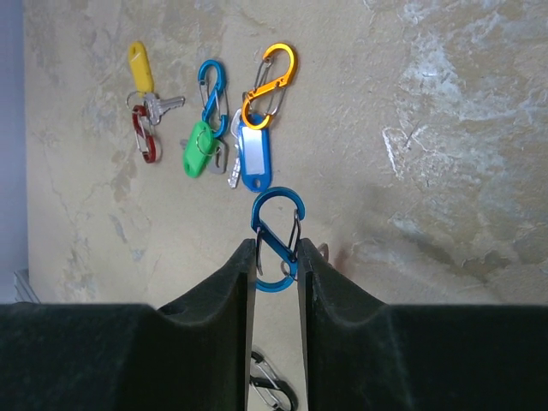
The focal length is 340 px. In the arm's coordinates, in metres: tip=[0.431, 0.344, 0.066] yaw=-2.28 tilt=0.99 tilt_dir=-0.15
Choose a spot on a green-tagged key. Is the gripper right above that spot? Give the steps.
Green-tagged key: at (197, 154)
Where the gripper would land: (332, 231)
Gap right in the picture ≈ -0.106 m
Gap up in the picture ≈ 0.046 m
Picture right, in the arm's axes = (cos(yaw), sin(yaw)) = (cos(-2.28), sin(-2.28)) = (-0.651, -0.759)
Picture up, in the arm's axes = (-sin(yaw), cos(yaw)) = (0.759, -0.651)
Move = gap right · picture right + gap up · picture up = -0.106 · (-0.651, -0.759) + 0.046 · (0.759, -0.651) = (0.104, 0.051) m
Target = tip + move = (0.431, 0.344) + (0.104, 0.051) = (0.535, 0.395) m
Length of the move = √(0.104² + 0.051²) = 0.116 m
Lined up (within 0.02 m)? 0.116 ≥ 0.02, so no
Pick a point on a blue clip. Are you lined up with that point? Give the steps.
Blue clip: at (219, 86)
Where the gripper would land: (332, 231)
Gap right in the picture ≈ -0.080 m
Gap up in the picture ≈ 0.090 m
Picture right, in the arm's axes = (cos(yaw), sin(yaw)) = (cos(-2.28), sin(-2.28)) = (-0.651, -0.759)
Picture up, in the arm's axes = (-sin(yaw), cos(yaw)) = (0.759, -0.651)
Move = gap right · picture right + gap up · picture up = -0.080 · (-0.651, -0.759) + 0.090 · (0.759, -0.651) = (0.120, 0.002) m
Target = tip + move = (0.431, 0.344) + (0.120, 0.002) = (0.551, 0.346) m
Length of the move = √(0.120² + 0.002²) = 0.120 m
Lined up (within 0.02 m)? 0.120 ≥ 0.02, so no
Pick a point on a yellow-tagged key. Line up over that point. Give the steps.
Yellow-tagged key: at (138, 59)
Where the gripper would land: (332, 231)
Gap right in the picture ≈ -0.180 m
Gap up in the picture ≈ 0.128 m
Picture right, in the arm's axes = (cos(yaw), sin(yaw)) = (cos(-2.28), sin(-2.28)) = (-0.651, -0.759)
Picture up, in the arm's axes = (-sin(yaw), cos(yaw)) = (0.759, -0.651)
Move = gap right · picture right + gap up · picture up = -0.180 · (-0.651, -0.759) + 0.128 · (0.759, -0.651) = (0.214, 0.053) m
Target = tip + move = (0.431, 0.344) + (0.214, 0.053) = (0.645, 0.397) m
Length of the move = √(0.214² + 0.053²) = 0.220 m
Lined up before moving (within 0.02 m)? 0.220 ≥ 0.02, so no
